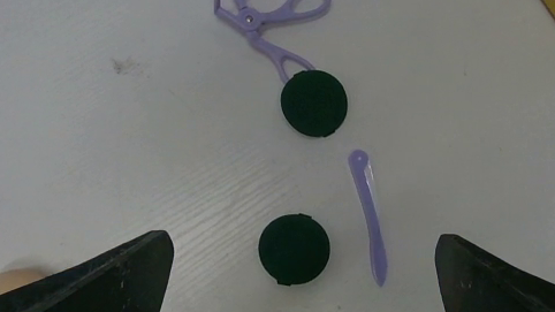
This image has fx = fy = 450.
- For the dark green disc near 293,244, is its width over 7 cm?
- No.
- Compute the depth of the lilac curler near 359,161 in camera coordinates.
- About 34.9 cm.
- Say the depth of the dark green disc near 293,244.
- About 33.3 cm.
